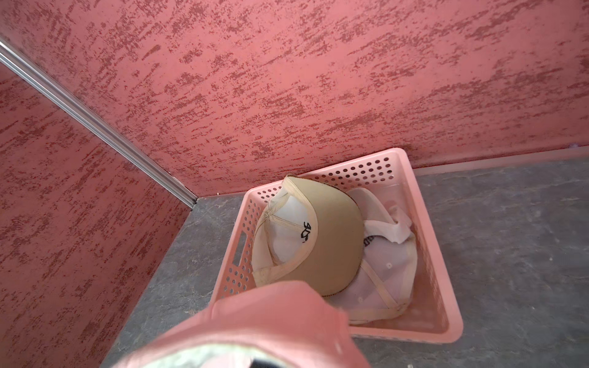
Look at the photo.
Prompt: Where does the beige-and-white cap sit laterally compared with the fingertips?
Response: 35 mm right.

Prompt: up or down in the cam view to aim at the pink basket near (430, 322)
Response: Down.

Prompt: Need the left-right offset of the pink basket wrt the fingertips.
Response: 173 mm right.

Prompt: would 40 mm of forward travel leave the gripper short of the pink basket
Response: Yes.

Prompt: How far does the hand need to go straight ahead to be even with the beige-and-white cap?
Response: Approximately 265 mm.

